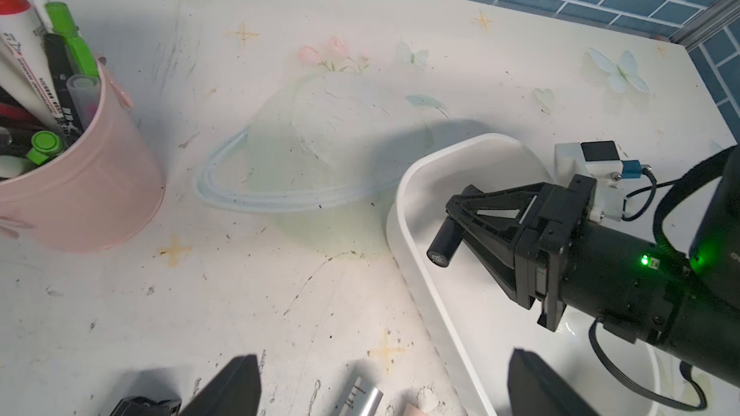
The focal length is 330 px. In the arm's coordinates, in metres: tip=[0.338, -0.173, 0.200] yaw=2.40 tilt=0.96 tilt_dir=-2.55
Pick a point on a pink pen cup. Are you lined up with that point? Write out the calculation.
Pink pen cup: pixel (80, 203)
Going straight down, the gripper lands at: (303, 350)
Error right in the picture ≈ -0.141 m
Error up in the picture ≈ 0.073 m
Picture right, in the arm's axes = (cos(yaw), sin(yaw)) = (cos(2.40), sin(2.40)) = (-0.737, 0.675)
Picture up, in the arm's axes = (-sin(yaw), cos(yaw)) = (-0.675, -0.737)
Move = error right × picture right + error up × picture up = -0.141 × (-0.737, 0.675) + 0.073 × (-0.675, -0.737) = (0.055, -0.149) m
Target = tip + move = (0.338, -0.173) + (0.055, -0.149) = (0.393, -0.322) m
Length of the move = √(0.055² + (-0.149)²) = 0.159 m
Lined up (within 0.02 m)? 0.159 ≥ 0.02, so no
